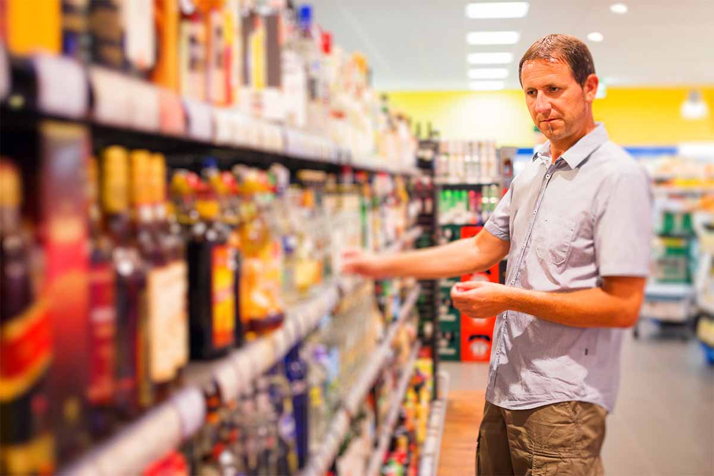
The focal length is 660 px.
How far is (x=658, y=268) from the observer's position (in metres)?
5.67

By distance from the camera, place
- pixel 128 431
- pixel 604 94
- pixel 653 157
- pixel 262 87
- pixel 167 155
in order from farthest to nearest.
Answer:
1. pixel 653 157
2. pixel 604 94
3. pixel 167 155
4. pixel 262 87
5. pixel 128 431

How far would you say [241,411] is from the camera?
1402 mm

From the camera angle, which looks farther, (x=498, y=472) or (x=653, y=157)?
(x=653, y=157)

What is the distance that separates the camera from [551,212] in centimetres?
175

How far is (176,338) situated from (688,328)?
7.17 metres

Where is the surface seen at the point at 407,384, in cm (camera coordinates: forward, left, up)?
(410, -32, -91)

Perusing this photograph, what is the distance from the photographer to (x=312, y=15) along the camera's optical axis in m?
1.94

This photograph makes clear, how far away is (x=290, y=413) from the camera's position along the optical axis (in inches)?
61.1

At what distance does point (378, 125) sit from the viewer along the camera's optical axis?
323cm

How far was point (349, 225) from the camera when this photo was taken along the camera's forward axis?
2.38 meters

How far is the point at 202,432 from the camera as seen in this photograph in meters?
1.29

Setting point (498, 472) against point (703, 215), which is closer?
point (498, 472)

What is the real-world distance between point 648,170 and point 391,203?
6.12ft

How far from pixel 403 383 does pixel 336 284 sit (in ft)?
6.10

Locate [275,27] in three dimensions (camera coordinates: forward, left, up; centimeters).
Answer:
(151, 19, 48)

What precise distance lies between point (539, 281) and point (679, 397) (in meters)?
3.99

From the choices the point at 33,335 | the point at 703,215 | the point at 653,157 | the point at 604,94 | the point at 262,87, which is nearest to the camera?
the point at 33,335

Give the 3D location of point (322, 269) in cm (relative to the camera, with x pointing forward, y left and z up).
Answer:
(200, 11, -10)

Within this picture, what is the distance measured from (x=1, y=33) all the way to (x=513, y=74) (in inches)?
66.2

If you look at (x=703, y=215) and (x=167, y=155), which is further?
(x=703, y=215)

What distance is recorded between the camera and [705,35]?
266cm

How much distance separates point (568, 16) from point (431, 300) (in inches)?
113
